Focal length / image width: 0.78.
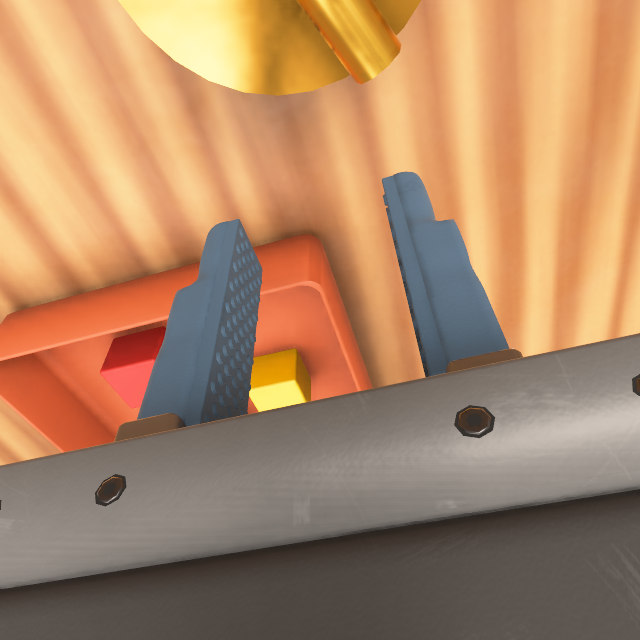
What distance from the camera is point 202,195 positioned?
28.3 centimetres

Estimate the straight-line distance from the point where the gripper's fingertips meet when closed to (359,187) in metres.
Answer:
0.139

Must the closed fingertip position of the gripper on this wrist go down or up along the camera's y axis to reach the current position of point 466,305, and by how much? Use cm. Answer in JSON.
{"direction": "down", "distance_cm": 2.5}

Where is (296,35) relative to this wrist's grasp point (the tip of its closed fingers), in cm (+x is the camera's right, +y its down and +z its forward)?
(-0.6, -5.4, -0.7)

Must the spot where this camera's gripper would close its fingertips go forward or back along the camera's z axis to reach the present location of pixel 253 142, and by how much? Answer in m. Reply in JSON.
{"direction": "forward", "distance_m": 0.112}

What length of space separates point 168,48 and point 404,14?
6.9cm

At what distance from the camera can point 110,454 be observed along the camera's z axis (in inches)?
2.99

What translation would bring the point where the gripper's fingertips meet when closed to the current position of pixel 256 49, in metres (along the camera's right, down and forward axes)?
(-0.018, -0.051, -0.004)

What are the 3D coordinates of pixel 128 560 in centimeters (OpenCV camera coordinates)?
(-2.4, 3.0, 6.2)

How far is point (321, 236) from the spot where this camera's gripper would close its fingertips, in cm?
15.2

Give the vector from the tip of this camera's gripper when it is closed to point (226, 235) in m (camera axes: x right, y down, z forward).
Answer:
(-0.026, 0.004, -0.009)

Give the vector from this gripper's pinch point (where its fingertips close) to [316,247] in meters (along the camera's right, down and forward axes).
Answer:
(-0.001, -0.013, 0.137)

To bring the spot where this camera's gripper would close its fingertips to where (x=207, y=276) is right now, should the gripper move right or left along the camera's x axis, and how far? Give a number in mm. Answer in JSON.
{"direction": "left", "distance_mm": 28}

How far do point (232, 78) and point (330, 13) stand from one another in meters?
0.038

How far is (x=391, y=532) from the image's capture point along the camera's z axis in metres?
0.056

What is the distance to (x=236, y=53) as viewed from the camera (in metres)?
0.149

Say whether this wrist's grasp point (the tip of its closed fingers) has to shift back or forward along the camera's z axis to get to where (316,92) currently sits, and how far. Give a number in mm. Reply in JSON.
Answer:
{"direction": "forward", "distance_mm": 96}

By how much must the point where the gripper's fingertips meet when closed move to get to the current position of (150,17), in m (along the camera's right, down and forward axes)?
(-0.047, -0.057, -0.009)

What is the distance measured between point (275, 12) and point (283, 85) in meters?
0.020

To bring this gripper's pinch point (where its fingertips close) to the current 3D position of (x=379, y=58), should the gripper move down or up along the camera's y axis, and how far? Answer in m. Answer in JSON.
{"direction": "up", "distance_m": 0.043}
